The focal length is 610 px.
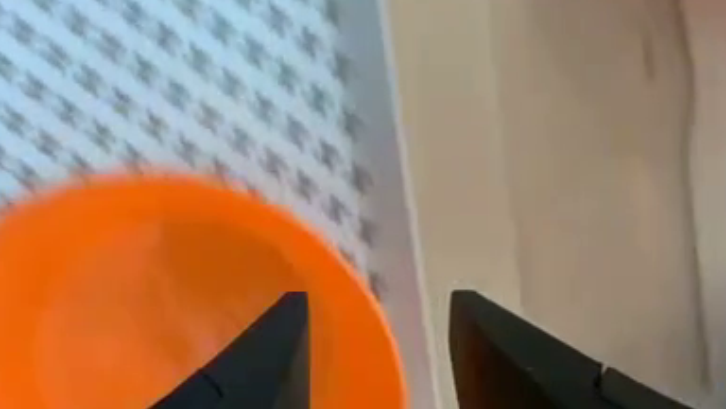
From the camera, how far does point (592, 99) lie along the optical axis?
0.18 m

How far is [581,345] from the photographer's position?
0.19 metres

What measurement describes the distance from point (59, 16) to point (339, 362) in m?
0.13

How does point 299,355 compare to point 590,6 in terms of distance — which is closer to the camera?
point 299,355

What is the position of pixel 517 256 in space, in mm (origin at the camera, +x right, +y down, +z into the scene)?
(47, 16, 189)

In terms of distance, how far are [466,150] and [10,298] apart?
13.7 cm

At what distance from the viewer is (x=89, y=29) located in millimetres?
174

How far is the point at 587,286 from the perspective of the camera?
19.1 centimetres

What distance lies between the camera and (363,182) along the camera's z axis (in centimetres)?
18.3

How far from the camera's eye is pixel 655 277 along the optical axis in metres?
0.19

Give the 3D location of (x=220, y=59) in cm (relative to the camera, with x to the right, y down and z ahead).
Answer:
(-4.1, -4.2, 17.7)

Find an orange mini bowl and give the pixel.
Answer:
[112,337]

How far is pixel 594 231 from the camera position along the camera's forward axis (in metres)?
0.19

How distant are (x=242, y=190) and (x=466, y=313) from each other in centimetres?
10.0

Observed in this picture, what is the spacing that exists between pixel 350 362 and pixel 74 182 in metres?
0.10

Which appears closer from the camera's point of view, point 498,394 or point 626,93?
point 498,394

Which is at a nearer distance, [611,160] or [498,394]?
[498,394]

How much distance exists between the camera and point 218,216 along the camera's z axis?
0.17m
